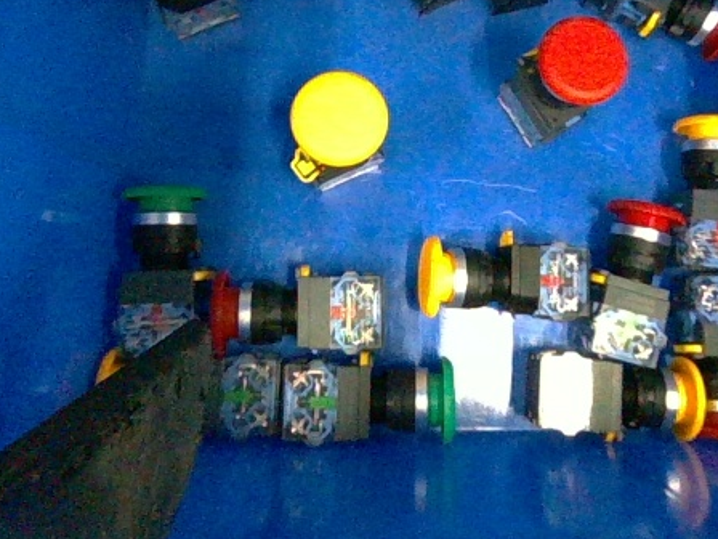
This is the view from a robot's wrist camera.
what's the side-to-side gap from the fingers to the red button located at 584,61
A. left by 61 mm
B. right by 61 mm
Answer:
B
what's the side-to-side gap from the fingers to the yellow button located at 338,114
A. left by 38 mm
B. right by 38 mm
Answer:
A
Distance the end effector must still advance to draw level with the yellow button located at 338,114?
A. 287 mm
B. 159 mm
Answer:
B
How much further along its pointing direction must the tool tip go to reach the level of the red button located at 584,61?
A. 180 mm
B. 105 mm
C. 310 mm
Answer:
A
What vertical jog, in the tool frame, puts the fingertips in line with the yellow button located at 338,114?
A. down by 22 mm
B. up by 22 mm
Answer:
A
